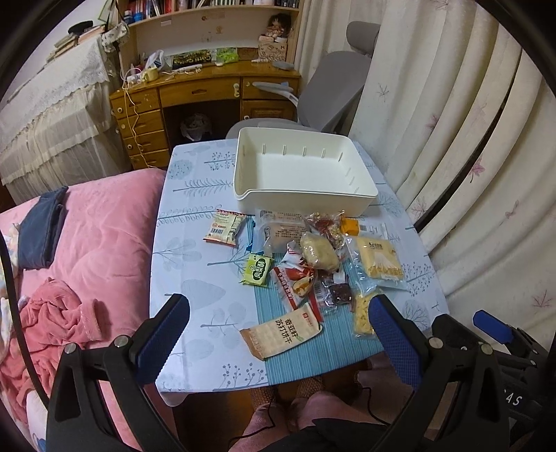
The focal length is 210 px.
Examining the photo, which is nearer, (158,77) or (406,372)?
(406,372)

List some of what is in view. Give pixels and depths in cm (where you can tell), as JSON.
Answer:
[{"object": "empty white rectangular plastic bin", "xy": [302, 205], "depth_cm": 43.3}, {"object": "pink bed", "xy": [90, 236]}, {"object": "table", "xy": [195, 278], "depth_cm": 36.9}, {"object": "pale blue patterned tablecloth", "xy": [187, 243], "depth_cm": 40.6}, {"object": "grey chair", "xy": [333, 93], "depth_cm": 70.9}, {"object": "wooden desk", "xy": [205, 90], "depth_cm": 95.3}]

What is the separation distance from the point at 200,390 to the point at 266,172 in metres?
0.504

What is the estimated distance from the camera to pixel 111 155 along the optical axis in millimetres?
1028

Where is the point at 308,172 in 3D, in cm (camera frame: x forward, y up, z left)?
(55.9, 17.1, -8.7)

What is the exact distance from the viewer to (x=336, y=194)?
1.336ft

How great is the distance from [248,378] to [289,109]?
1.342 metres

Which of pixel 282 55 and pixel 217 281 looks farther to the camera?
pixel 282 55

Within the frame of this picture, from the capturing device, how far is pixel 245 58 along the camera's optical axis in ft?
3.732

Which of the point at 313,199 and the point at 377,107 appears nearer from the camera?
the point at 313,199

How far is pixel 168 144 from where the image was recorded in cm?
118.3

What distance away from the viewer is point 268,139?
545 millimetres

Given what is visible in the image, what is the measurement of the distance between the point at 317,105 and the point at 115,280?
1.009 metres

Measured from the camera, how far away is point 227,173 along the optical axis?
0.525 metres

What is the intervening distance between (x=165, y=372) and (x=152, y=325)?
300 millimetres

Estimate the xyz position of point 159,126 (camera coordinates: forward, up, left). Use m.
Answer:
(1.051, 0.676, 0.724)

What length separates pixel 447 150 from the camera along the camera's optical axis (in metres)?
0.342

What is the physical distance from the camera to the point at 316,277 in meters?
0.364
